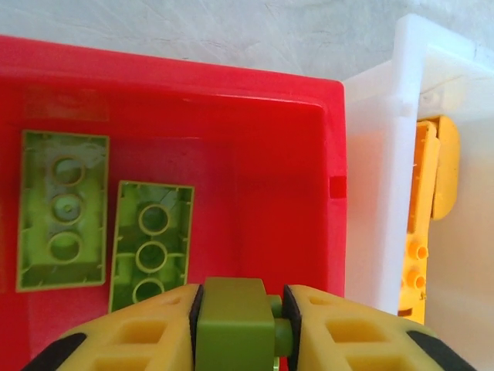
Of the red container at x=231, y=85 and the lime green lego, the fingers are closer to the lime green lego.
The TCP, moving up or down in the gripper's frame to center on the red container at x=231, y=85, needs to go 61 mm up.
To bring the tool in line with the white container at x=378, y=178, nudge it right.
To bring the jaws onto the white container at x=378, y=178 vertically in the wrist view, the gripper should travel 26 mm up.
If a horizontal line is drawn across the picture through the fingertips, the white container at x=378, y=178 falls above it.
